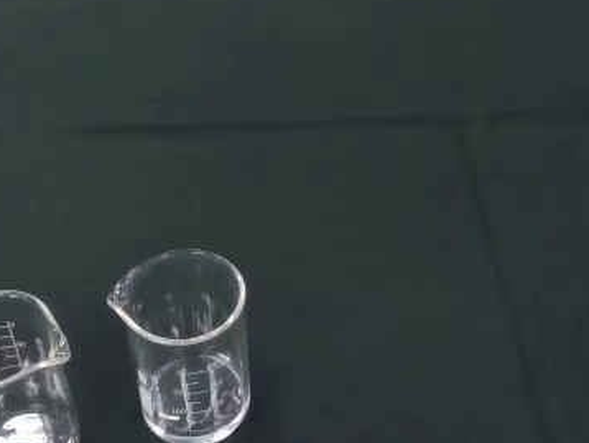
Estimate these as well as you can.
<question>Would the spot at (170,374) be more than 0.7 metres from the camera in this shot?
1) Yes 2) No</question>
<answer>2)</answer>
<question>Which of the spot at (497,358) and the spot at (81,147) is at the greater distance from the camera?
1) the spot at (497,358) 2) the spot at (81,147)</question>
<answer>2)</answer>
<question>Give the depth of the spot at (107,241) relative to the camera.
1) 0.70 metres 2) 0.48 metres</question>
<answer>1)</answer>
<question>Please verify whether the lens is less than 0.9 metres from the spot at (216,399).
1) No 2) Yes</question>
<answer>2)</answer>
